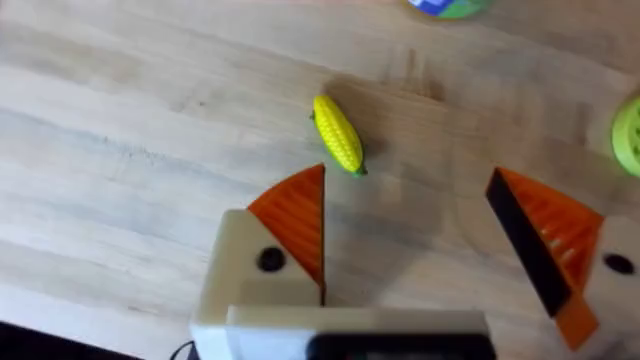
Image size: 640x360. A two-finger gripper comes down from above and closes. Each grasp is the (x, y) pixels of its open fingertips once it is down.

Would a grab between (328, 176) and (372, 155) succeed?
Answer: Yes

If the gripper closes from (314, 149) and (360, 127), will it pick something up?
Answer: Yes

